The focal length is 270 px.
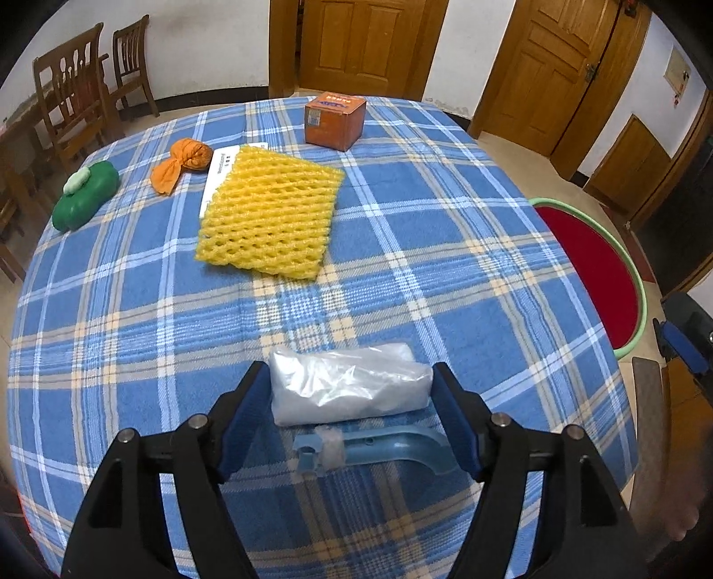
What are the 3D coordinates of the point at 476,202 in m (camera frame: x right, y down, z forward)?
(0.112, -0.084, 0.222)

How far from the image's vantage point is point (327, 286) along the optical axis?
16.2 centimetres

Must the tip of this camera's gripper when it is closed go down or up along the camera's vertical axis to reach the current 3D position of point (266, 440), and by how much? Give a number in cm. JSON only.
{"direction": "down", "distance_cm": 3.6}

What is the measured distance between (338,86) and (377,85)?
286 mm

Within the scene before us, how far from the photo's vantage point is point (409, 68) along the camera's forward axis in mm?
1303

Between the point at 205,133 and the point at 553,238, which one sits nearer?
the point at 553,238

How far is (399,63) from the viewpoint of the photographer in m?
1.29

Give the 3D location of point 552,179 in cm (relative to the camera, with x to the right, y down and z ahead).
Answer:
(143.4, -83.2, 146.4)

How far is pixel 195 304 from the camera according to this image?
0.477 feet

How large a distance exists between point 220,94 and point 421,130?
1897mm

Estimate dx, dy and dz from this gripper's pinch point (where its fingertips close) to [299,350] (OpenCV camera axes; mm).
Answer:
(-28, -5, 10)

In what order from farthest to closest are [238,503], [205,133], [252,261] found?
1. [205,133]
2. [252,261]
3. [238,503]

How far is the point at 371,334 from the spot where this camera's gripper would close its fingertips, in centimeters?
2.5

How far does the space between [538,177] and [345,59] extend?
5.058 feet

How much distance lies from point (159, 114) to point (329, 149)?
223.0 cm

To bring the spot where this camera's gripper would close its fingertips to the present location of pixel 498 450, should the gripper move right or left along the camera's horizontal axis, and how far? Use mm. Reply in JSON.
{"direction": "right", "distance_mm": 42}

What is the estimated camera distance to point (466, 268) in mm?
181

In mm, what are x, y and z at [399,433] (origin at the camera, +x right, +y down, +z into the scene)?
(21, 63, 112)

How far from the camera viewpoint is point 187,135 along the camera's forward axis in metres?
0.24

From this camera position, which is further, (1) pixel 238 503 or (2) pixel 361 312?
(2) pixel 361 312

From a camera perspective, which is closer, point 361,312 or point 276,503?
point 276,503

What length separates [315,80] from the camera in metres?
1.52

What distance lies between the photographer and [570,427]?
6.2 centimetres

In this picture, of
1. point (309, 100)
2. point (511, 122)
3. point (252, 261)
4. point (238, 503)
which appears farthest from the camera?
point (511, 122)

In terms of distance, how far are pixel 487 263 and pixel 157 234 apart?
252 millimetres

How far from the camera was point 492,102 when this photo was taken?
4.120 feet

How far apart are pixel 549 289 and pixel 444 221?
0.10 metres
